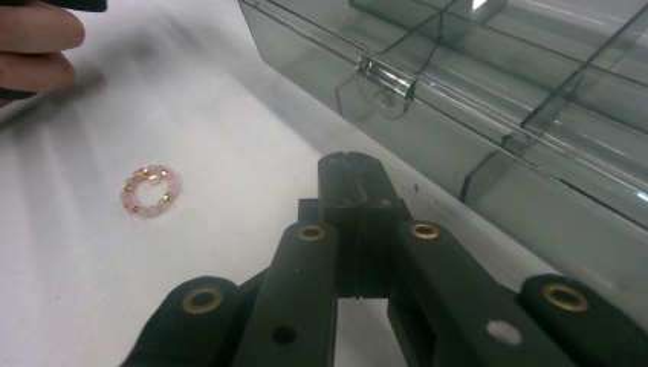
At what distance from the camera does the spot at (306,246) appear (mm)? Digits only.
68

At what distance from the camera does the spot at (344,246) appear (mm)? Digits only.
80

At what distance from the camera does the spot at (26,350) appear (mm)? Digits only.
119

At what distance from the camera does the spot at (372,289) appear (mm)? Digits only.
82

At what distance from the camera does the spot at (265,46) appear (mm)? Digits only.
152

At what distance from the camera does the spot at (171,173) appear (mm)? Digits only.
154

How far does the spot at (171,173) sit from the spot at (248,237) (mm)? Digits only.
55

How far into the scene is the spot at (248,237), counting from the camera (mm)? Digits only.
128

